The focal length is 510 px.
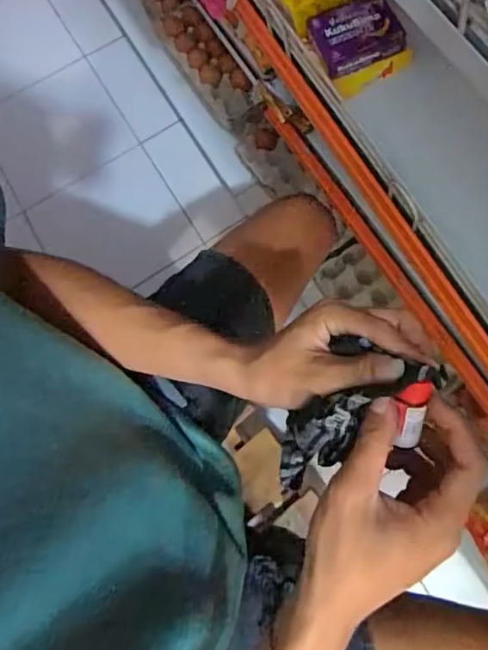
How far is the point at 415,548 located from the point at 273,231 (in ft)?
1.421

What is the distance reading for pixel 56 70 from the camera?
1.328 metres

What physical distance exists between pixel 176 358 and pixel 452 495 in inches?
8.66

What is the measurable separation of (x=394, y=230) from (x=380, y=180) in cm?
5.6

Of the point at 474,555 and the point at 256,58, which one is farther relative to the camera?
the point at 474,555

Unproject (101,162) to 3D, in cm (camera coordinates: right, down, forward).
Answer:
(-32.0, -39.5, 119.9)

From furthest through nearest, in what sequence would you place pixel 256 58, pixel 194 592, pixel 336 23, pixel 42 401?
pixel 256 58 → pixel 336 23 → pixel 194 592 → pixel 42 401

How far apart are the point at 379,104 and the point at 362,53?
74mm

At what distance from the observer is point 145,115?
1.225m

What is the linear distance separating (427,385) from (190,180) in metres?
0.970

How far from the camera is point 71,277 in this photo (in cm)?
46.1

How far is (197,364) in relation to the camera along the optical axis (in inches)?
16.32

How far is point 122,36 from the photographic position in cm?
123.9

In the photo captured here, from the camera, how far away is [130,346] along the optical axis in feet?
1.423

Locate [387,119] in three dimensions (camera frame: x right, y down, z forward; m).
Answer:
(0.161, -0.234, 0.519)

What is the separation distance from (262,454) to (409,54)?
0.502 metres

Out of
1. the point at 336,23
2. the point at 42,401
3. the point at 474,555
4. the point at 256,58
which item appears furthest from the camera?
the point at 474,555

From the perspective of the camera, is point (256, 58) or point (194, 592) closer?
point (194, 592)

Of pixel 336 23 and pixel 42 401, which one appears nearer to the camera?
pixel 42 401

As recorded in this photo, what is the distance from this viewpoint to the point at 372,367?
1.086 ft

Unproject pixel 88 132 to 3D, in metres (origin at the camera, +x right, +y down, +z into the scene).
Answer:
(-0.370, -0.484, 1.248)

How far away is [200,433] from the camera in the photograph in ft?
1.832

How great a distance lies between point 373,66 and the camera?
1.527ft
